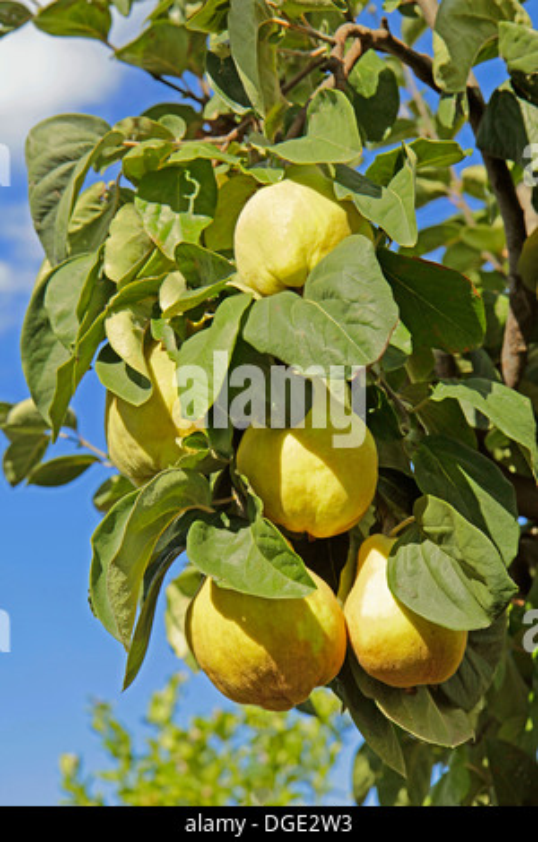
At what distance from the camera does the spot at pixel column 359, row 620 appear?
33.5 inches
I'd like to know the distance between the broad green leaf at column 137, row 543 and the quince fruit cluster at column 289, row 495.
3.4 inches
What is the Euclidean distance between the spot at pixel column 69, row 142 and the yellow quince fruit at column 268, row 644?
15.8 inches
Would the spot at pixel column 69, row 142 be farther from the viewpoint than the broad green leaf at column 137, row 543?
Yes
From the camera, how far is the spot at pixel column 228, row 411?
32.9 inches
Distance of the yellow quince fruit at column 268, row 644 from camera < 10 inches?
No
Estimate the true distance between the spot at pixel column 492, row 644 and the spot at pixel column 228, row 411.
10.1 inches
